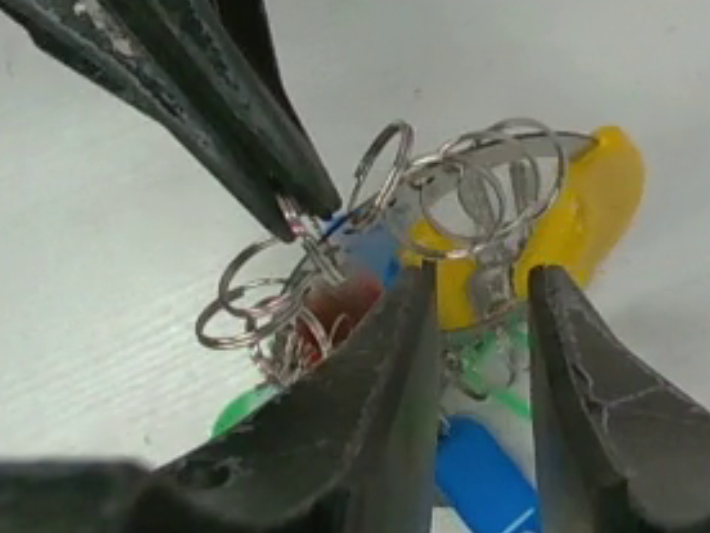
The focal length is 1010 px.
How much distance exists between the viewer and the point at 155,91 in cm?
16.5

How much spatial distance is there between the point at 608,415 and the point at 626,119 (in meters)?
0.257

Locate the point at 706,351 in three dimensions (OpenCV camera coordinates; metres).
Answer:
(0.109, 0.027, 0.305)

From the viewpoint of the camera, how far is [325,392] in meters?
0.098

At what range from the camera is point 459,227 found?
7.77 inches

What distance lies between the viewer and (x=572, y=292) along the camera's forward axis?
0.130m

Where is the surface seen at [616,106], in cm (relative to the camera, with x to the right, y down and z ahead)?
(8.8, -5.4, 32.9)

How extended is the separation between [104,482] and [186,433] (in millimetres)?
300

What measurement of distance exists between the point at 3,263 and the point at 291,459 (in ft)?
0.976

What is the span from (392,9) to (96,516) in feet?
1.098

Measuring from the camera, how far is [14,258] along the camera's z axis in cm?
35.7

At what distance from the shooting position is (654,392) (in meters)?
0.094

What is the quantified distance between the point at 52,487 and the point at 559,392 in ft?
0.223

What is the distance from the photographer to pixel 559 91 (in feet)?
1.098

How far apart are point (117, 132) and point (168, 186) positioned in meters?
0.029

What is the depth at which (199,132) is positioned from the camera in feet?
0.553

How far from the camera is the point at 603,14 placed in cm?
33.9

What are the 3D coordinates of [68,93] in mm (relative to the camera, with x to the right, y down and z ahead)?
(-101, -62, 369)
